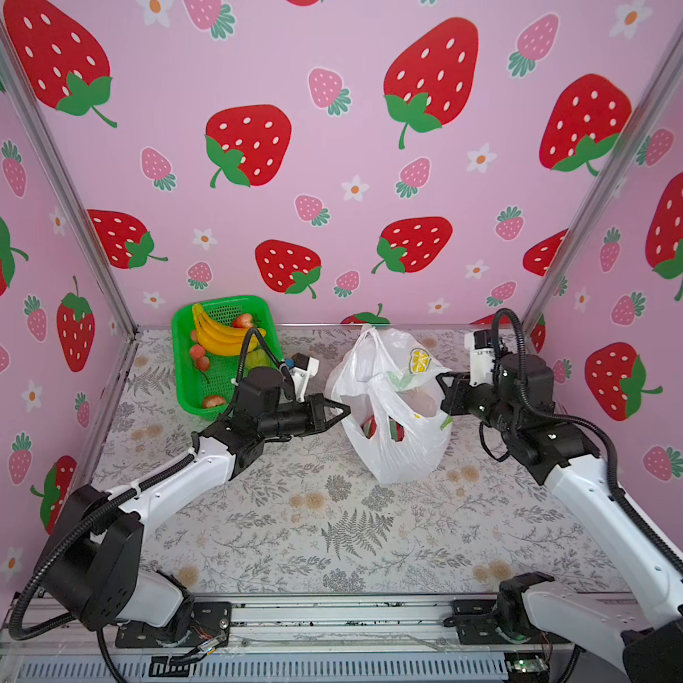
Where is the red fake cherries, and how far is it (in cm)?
(197, 352), 113.3 cm
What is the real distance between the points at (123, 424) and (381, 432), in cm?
64.1
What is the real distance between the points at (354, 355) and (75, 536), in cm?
53.4
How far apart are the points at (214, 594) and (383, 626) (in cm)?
32.4
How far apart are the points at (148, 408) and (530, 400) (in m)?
0.870
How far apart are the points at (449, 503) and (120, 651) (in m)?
0.693
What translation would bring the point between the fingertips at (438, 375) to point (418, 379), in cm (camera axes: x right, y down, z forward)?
-3.5, 0.8, 0.9
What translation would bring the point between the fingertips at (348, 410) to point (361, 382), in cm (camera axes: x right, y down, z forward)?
2.6, -5.2, 2.1
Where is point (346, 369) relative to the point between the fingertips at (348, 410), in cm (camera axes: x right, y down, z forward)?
-0.5, -7.6, -0.6
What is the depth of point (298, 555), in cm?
83.7
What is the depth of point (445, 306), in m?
1.228
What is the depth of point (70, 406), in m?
0.984
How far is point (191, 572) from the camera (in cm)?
81.6
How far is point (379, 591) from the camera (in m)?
0.796
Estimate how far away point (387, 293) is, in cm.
118.6
